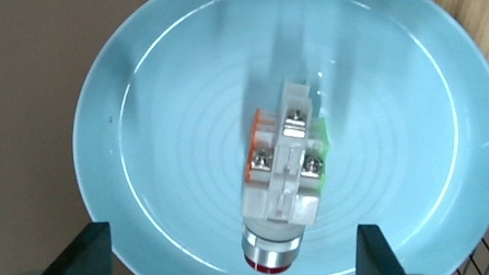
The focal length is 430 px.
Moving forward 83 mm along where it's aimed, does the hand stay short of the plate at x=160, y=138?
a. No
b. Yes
a
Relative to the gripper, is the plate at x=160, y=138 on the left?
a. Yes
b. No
a
